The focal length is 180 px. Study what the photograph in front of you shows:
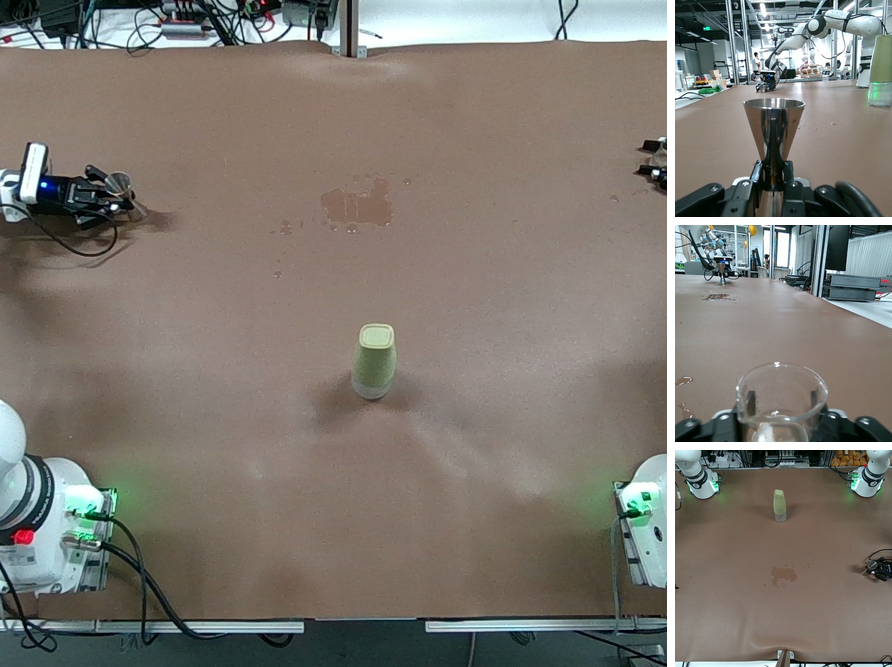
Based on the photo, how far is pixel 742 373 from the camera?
0.21 metres

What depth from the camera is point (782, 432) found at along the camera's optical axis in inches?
5.15

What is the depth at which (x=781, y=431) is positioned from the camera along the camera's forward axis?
0.13 meters

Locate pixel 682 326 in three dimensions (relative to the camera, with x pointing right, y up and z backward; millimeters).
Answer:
(-198, 13, -356)

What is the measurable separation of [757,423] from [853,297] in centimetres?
82.8

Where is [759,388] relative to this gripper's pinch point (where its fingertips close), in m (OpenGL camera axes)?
(-0.026, 0.001, -0.026)

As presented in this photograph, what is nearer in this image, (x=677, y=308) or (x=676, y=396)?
(x=676, y=396)

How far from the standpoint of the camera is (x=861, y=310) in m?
0.66

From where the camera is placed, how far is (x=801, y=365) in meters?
0.24

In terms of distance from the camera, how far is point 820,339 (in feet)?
1.08

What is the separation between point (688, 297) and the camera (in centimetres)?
62.7

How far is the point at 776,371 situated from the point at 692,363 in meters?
0.11

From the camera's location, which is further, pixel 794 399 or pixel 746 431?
pixel 794 399

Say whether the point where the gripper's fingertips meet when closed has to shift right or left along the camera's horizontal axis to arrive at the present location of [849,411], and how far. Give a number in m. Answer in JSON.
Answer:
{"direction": "right", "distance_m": 0.062}

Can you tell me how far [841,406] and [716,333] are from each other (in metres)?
0.26

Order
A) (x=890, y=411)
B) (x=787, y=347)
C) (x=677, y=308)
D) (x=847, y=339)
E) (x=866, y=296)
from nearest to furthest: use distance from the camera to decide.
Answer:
(x=890, y=411) < (x=787, y=347) < (x=847, y=339) < (x=677, y=308) < (x=866, y=296)

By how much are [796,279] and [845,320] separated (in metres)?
1.06

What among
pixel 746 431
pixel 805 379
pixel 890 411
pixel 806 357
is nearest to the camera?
pixel 746 431

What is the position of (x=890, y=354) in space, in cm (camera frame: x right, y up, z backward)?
(18.0, -3.5, -28.0)

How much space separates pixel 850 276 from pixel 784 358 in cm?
70.0

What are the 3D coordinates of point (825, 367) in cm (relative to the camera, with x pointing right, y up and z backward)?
(5.8, -4.6, -23.4)

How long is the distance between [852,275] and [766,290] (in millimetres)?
444

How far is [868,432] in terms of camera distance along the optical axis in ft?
0.30

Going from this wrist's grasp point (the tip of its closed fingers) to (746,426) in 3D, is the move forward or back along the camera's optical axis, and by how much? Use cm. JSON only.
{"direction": "back", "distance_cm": 2.7}

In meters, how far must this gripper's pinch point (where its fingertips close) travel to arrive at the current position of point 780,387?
0.03

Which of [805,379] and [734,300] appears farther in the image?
[734,300]

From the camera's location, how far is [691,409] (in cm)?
15.9
